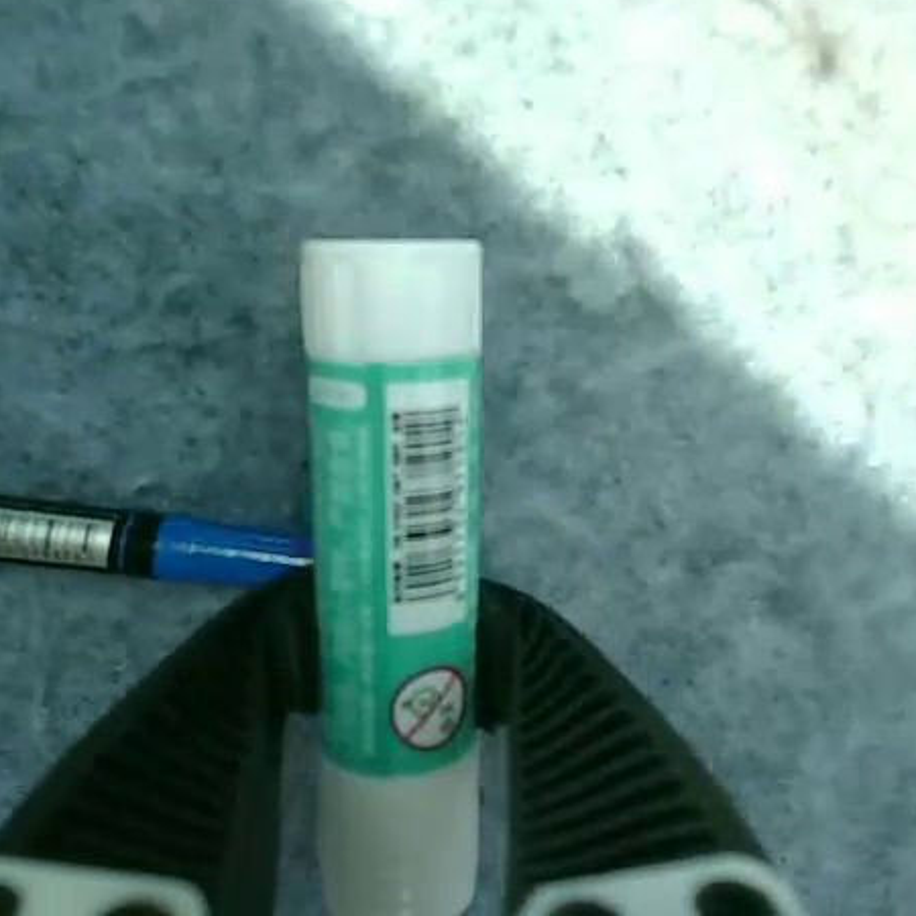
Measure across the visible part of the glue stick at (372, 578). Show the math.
True size ≈ 1.9 cm
Edge pixels: (316, 578), (477, 578)
Size in the image = 477 − 316 = 161 px
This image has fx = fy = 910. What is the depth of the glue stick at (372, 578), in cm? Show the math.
Depth = focal length × true size / size in the image = 910 × 1.9 / 161 = 10.7 cm
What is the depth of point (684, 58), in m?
0.11
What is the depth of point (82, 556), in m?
0.14
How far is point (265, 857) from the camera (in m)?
0.09
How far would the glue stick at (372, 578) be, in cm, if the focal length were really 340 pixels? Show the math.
Depth = focal length × true size / size in the image = 340 × 1.9 / 161 = 4.0 cm
